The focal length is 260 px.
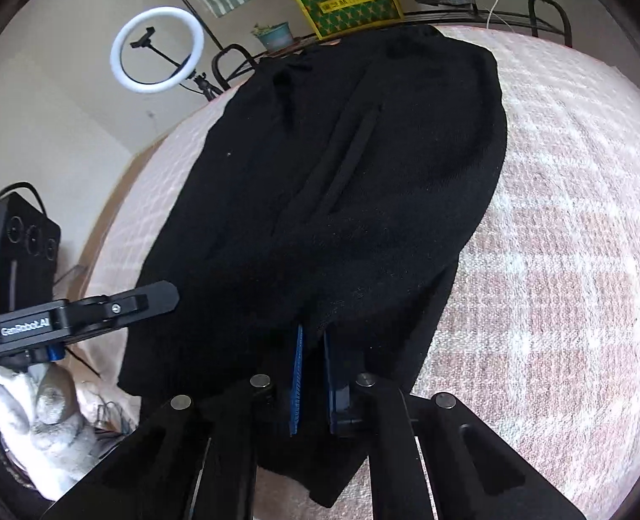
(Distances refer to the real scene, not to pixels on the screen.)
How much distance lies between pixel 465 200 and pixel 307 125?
0.15 metres

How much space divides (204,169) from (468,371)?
0.30 meters

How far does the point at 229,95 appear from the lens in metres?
0.45

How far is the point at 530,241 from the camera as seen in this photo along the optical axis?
101 millimetres

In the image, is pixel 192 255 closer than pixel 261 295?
No

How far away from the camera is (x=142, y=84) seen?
421 millimetres

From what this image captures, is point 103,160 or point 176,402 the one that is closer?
point 176,402

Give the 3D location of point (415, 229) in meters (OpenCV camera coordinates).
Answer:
(0.045, -0.014, 0.115)

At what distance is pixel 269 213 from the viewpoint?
0.18m

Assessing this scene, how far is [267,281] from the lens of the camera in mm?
138

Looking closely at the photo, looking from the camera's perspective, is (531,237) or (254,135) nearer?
(531,237)

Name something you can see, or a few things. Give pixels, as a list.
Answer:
- ring light (157, 49)
- potted plant (274, 35)

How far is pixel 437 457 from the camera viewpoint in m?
0.05

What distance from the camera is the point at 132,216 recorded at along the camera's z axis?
384mm

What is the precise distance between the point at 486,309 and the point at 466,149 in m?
0.09

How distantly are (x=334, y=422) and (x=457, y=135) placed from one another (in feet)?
0.54

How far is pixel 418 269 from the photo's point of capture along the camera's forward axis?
0.371 ft

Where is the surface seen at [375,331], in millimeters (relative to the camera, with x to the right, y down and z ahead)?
(25, 31, 111)
